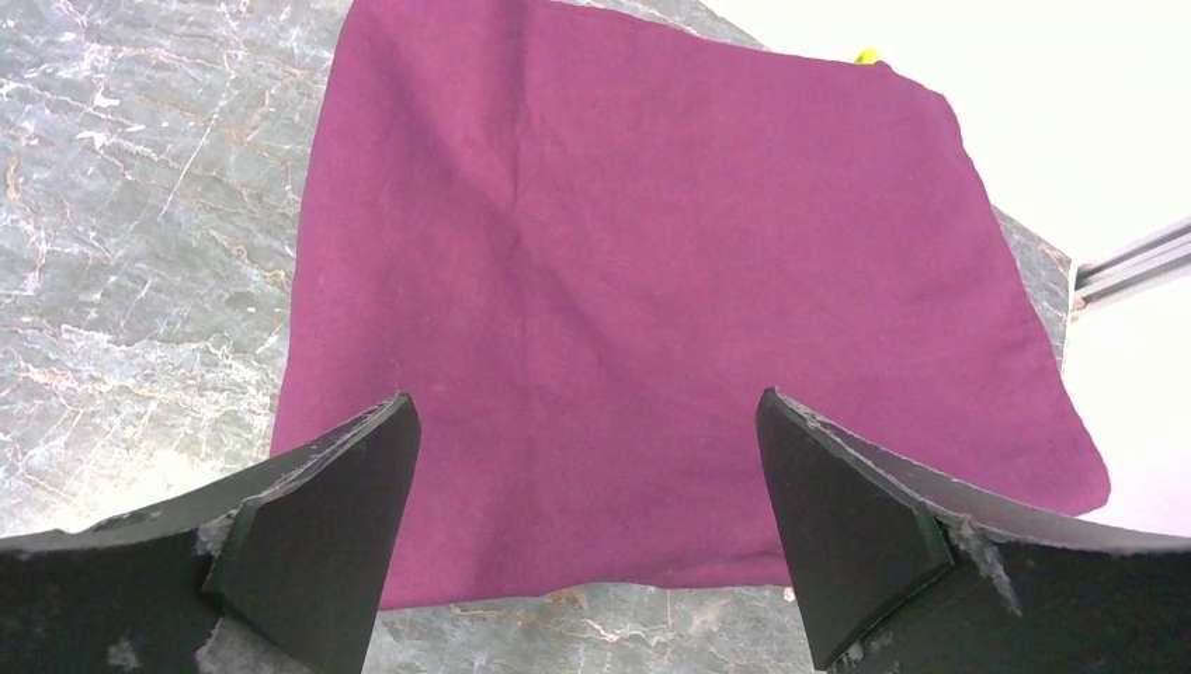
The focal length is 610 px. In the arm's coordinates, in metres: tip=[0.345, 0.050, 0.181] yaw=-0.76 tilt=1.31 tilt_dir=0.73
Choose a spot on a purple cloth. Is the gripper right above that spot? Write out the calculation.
Purple cloth: at (642, 221)
Spot straight below the gripper: (517, 475)
Error right in the image ~ 0.062 m
Error up in the image ~ 0.138 m
Image right, in the arm's axes = (cos(yaw), sin(yaw)) = (cos(-0.76), sin(-0.76)) = (0.725, -0.689)
Image up, in the arm's axes = (-sin(yaw), cos(yaw)) = (0.689, 0.725)
Move = error right * image right + error up * image up = 0.062 * (0.725, -0.689) + 0.138 * (0.689, 0.725) = (0.140, 0.057) m
New position = tip + move = (0.345, 0.050) + (0.140, 0.057) = (0.485, 0.107) m
Length of the move = sqrt(0.140**2 + 0.057**2) = 0.151 m
Lined up (within 0.02 m)? 0.151 >= 0.02, so no
